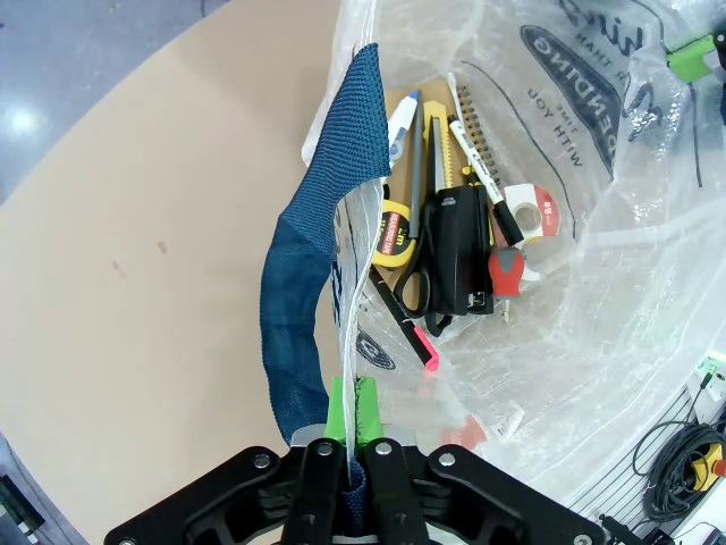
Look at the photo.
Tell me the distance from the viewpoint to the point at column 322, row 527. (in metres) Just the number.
0.071
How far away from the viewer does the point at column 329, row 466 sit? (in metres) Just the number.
0.092
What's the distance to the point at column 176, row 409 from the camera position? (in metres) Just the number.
0.387
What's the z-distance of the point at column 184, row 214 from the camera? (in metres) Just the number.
0.378
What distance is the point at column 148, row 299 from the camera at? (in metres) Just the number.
0.380
